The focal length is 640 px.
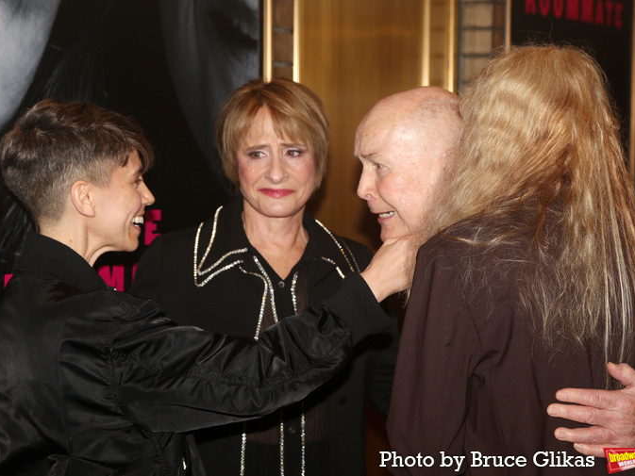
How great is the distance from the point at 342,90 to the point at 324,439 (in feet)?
6.24

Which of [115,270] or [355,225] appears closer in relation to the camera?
[115,270]

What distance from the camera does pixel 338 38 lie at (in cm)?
338

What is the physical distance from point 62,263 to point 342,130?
2.11 metres

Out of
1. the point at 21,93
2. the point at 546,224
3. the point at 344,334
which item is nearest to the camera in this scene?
the point at 546,224

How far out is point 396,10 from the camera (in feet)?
11.8

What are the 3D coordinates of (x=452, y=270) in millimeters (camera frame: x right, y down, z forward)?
(279, 66, 1319)

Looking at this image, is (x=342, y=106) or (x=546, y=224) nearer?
(x=546, y=224)

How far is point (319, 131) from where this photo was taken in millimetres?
2496

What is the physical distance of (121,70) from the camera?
2.55 metres

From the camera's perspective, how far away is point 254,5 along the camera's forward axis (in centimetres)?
294

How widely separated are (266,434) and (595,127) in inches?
55.9

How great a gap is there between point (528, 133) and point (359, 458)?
1410 mm

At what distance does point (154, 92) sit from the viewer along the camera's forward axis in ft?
8.80

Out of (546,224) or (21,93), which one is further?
(21,93)

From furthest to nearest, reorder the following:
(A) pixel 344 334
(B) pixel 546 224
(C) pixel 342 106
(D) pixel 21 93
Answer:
1. (C) pixel 342 106
2. (D) pixel 21 93
3. (A) pixel 344 334
4. (B) pixel 546 224

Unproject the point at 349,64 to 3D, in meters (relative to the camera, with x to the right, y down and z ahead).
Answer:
(0.17, -0.94, 3.44)

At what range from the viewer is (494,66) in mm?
1475

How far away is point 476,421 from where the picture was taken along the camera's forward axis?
136cm

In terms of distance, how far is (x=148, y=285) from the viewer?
2.30 m

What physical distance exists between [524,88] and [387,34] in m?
2.31

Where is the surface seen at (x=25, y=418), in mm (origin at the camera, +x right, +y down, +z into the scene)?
(-654, 407, 1435)

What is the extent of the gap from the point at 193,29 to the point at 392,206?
55.3 inches
